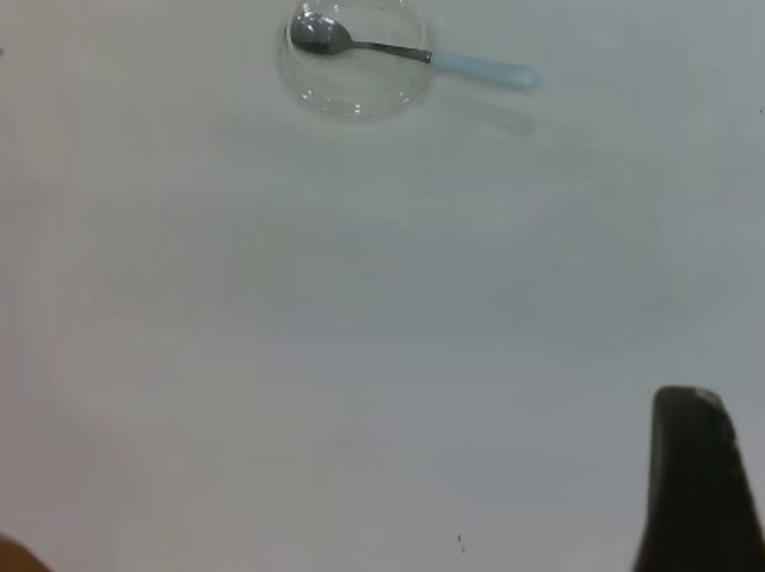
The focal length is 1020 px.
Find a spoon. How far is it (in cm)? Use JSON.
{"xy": [315, 32], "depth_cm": 55.8}
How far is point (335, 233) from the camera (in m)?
0.507
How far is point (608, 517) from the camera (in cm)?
44.9
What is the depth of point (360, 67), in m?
0.558
